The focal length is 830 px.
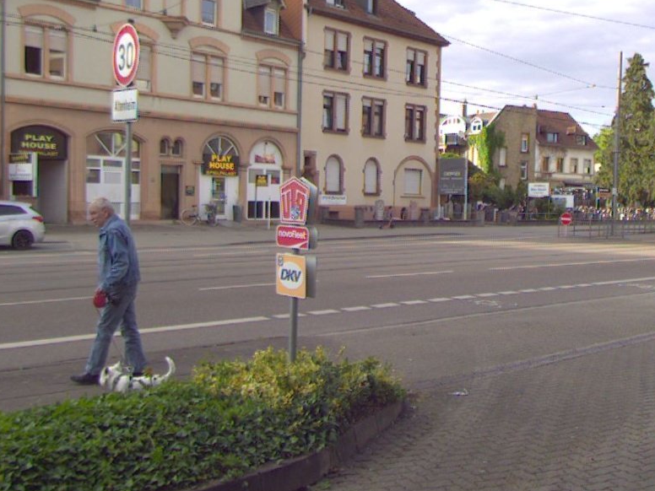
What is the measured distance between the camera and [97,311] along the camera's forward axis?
7.74 meters

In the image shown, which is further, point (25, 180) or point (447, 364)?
point (25, 180)

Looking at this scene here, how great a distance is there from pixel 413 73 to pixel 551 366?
146 feet

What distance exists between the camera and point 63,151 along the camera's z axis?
36.3m

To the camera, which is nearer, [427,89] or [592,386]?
[592,386]

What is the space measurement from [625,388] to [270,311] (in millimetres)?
6332

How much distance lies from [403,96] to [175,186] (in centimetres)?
1713

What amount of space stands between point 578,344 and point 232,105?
111 ft

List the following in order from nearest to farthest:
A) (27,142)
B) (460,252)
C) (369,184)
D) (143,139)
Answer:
(460,252) → (27,142) → (143,139) → (369,184)

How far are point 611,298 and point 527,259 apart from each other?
773 centimetres

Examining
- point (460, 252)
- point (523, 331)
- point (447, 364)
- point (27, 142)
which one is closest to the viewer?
point (447, 364)

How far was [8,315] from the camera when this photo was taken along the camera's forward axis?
38.6 feet

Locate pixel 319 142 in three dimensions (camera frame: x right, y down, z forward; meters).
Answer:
(-0.33, -5.50, 46.30)

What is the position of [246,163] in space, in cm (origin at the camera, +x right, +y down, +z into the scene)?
(-403, -407, 4309)

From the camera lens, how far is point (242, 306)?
13.0m

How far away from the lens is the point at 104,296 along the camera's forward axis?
771 centimetres

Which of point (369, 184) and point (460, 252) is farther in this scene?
point (369, 184)

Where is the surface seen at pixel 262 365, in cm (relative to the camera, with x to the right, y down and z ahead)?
(-47, 86, 626)

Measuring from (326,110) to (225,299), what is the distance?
3426 centimetres

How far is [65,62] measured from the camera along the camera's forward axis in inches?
1410

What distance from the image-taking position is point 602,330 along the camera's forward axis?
36.5 ft

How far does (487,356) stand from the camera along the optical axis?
928cm

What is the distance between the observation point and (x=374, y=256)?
75.0 ft
